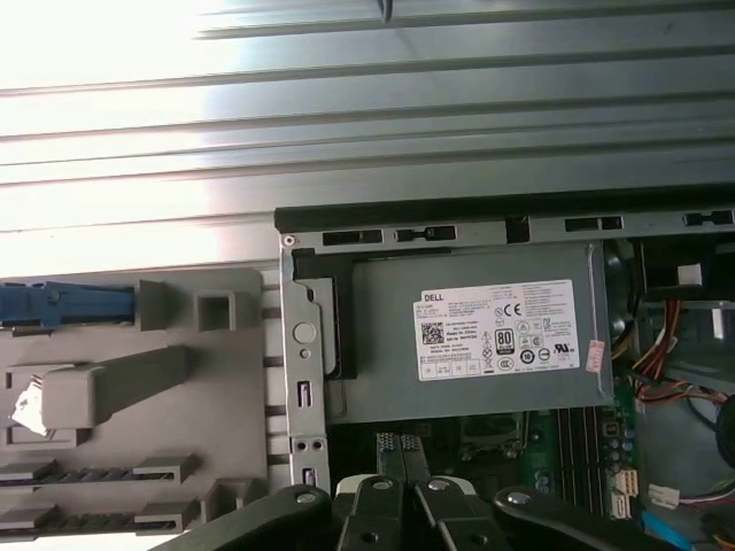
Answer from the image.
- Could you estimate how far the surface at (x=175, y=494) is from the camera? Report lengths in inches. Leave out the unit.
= 14.1
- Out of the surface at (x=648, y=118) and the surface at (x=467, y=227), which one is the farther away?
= surface at (x=648, y=118)
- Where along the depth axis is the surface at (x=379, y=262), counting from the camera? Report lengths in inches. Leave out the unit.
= 8.5
